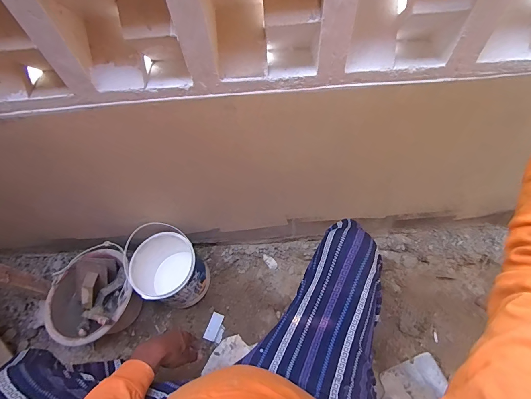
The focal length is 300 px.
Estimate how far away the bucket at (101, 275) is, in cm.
87.9
